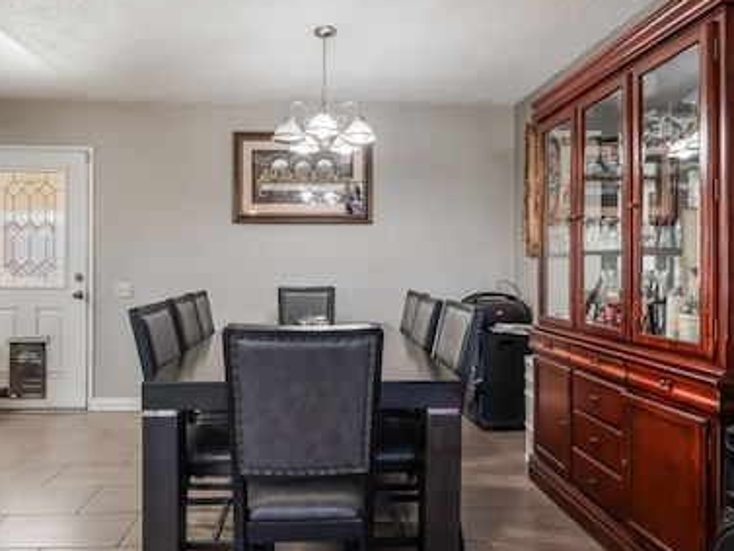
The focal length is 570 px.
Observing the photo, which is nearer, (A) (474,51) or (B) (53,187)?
(A) (474,51)

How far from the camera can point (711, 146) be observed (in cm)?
188

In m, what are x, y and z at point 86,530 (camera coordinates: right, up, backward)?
(-1.26, -1.14, -2.51)

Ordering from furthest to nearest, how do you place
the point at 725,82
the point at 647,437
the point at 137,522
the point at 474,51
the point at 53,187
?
the point at 53,187 > the point at 474,51 > the point at 137,522 > the point at 647,437 > the point at 725,82

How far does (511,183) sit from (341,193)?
1.43 meters

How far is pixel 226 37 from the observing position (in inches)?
129

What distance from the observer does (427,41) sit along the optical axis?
3.40 m

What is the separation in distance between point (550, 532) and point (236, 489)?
1.61 m

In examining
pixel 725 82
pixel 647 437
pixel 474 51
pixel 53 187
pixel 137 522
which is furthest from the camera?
pixel 53 187

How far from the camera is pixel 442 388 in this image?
1970 millimetres

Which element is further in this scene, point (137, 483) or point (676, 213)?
point (137, 483)

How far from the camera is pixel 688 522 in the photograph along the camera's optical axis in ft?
6.40

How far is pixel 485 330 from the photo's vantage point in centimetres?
423

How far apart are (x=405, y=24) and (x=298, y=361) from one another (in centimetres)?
226

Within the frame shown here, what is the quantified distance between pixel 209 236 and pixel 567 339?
2963 millimetres

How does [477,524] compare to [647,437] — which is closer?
[647,437]

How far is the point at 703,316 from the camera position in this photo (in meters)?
1.90

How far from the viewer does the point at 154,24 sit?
3079mm

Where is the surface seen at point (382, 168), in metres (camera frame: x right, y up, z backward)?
(0.12, 0.89, -4.75)

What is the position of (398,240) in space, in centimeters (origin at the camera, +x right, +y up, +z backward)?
(25, 29, -477)

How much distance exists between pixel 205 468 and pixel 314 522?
535mm

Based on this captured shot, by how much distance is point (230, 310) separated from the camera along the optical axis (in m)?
4.64

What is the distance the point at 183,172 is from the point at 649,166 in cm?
350
